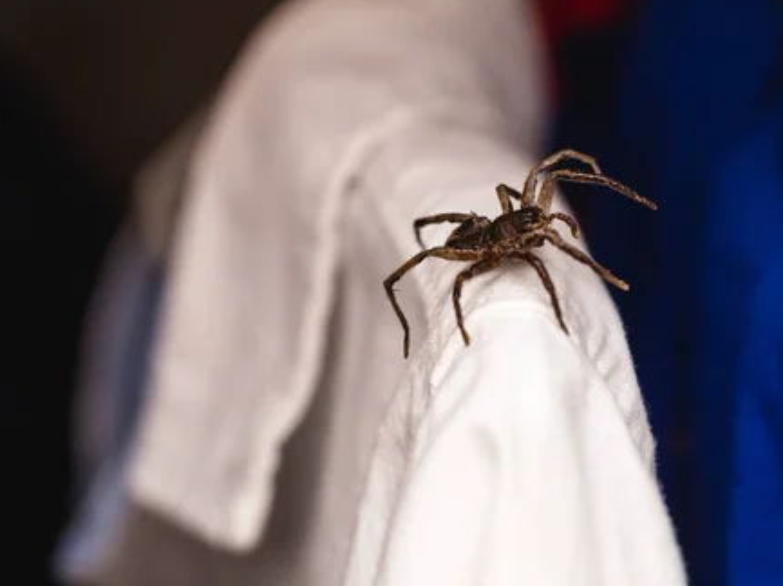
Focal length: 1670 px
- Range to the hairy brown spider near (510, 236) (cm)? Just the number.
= 38.8
